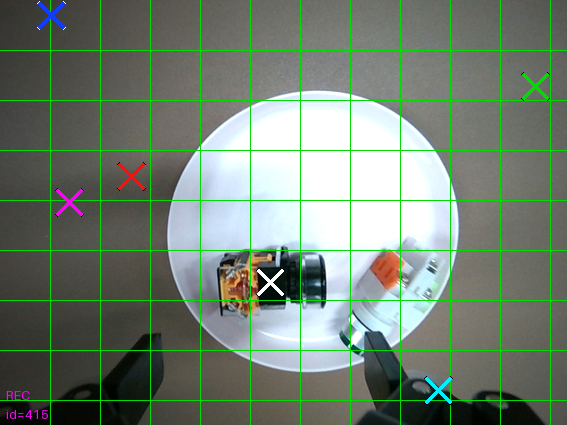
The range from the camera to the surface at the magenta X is 0.222m.
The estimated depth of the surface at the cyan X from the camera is 0.103m.
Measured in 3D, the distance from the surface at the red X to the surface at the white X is 0.112m.
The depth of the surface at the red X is 0.221m.
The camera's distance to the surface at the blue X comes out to 0.198m.
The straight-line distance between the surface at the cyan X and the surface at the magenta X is 0.230m.
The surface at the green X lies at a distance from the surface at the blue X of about 0.302m.
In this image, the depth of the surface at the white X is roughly 0.208m.
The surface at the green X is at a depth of 0.221m.
